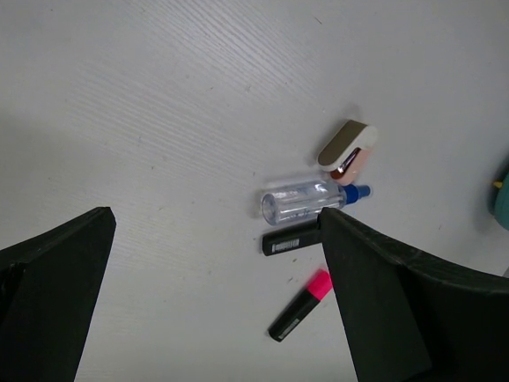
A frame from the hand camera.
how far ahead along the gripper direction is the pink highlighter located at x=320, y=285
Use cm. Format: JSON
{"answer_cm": 7.8}

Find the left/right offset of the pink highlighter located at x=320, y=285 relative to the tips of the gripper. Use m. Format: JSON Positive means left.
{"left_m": -0.116}

